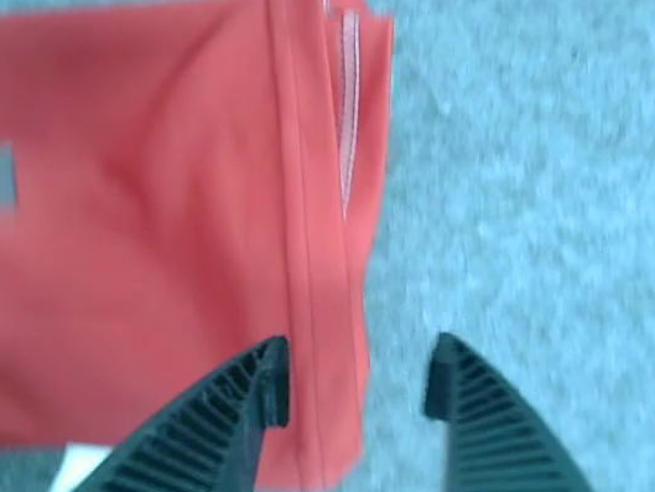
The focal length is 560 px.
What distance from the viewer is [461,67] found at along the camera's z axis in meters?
0.207

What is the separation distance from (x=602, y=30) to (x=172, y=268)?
6.86 inches

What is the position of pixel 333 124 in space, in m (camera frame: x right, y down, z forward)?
(0.002, -0.035, 0.161)

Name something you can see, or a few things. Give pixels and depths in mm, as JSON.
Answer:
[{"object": "red shirt", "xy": [141, 202], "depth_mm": 176}]

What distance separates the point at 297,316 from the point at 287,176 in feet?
0.129

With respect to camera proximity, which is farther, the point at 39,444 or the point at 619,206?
the point at 619,206

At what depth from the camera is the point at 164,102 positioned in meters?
0.176

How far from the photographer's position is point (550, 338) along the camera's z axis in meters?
0.187

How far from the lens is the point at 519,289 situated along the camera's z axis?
19.1 cm

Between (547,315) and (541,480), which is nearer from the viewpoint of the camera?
(541,480)

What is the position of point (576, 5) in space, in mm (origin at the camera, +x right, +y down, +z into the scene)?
(93, -89, 208)

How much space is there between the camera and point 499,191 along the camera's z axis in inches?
7.78

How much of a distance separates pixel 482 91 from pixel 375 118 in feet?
0.186

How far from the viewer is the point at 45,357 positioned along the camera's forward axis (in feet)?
0.564

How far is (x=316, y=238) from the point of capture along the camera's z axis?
0.156 m

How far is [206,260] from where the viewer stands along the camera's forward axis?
6.48 inches

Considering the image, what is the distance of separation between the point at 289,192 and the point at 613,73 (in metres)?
0.132
